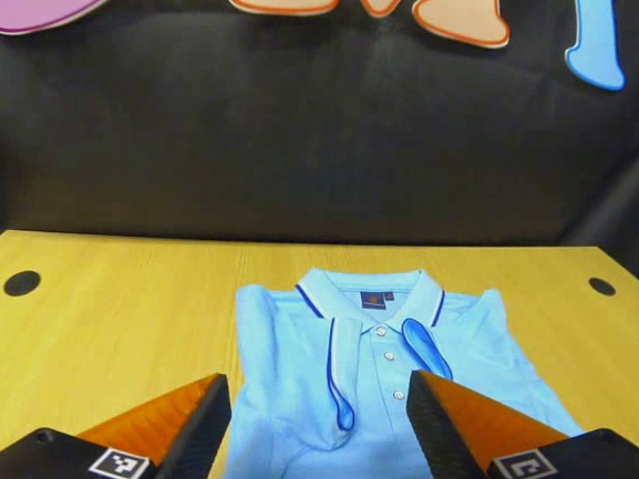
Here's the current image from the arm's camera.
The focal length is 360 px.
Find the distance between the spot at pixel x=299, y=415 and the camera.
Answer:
Around 22.1 centimeters
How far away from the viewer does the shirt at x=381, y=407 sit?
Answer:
Around 24.1 centimeters
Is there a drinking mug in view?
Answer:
No
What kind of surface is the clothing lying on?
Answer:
A yellowish wooden table
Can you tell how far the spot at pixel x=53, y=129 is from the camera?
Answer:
Around 30.9 centimeters
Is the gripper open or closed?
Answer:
Open
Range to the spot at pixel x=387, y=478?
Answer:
Around 18.3 centimeters
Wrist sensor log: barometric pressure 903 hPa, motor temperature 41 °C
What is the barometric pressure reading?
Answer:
903 hPa
